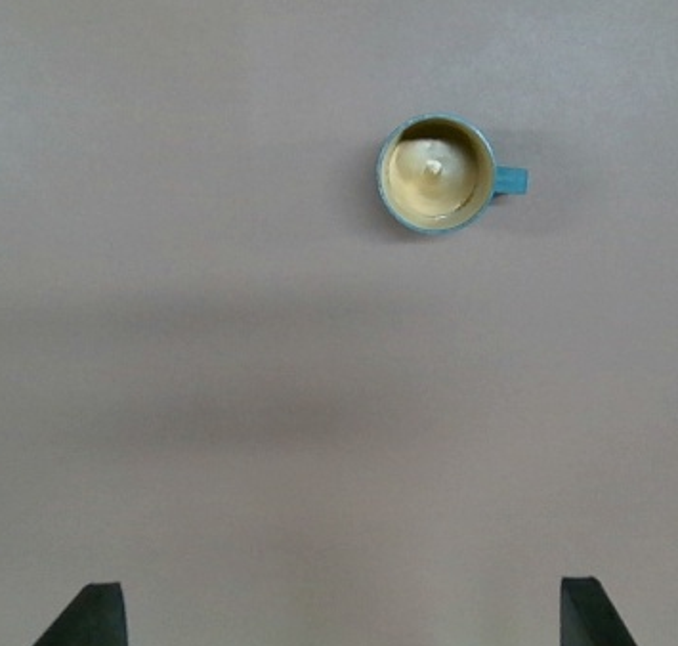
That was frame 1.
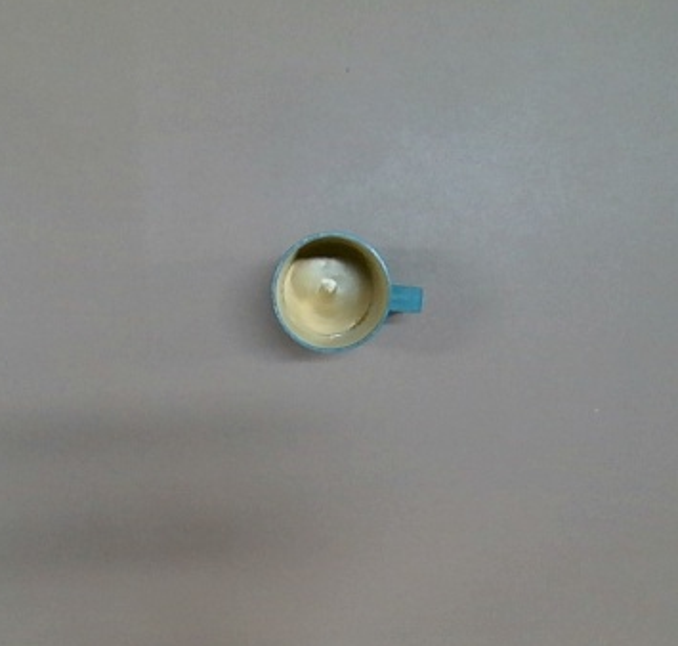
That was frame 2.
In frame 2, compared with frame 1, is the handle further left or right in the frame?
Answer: left
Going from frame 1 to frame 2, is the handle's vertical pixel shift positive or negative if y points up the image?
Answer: negative
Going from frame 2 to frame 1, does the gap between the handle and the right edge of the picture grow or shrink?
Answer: shrink
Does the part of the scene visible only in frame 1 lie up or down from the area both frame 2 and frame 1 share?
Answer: down
